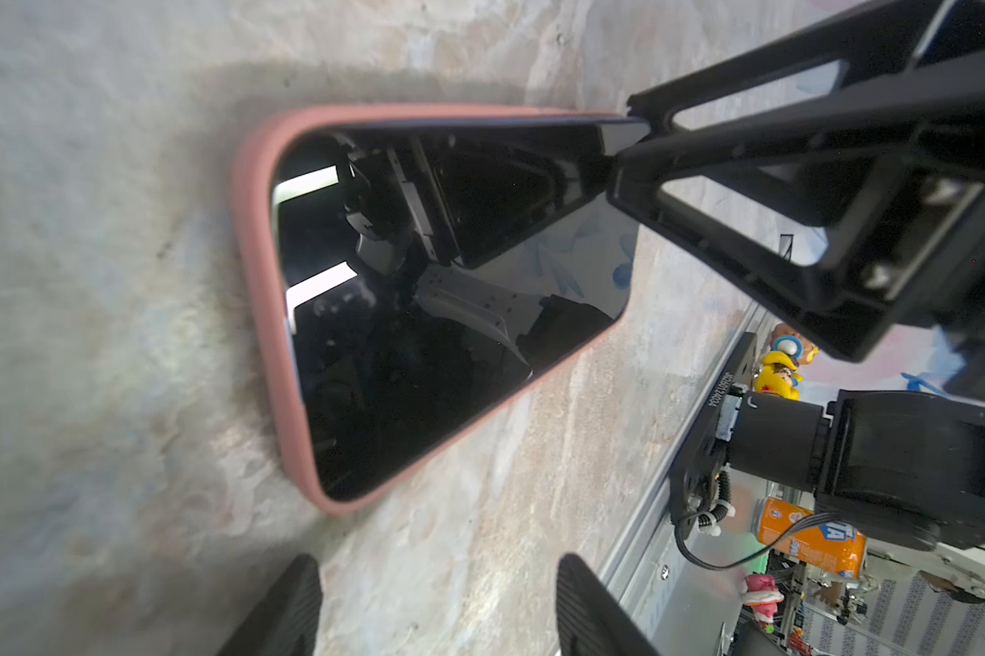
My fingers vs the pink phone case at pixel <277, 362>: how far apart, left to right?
Left 1.1 in

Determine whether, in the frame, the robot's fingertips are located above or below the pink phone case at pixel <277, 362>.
Below

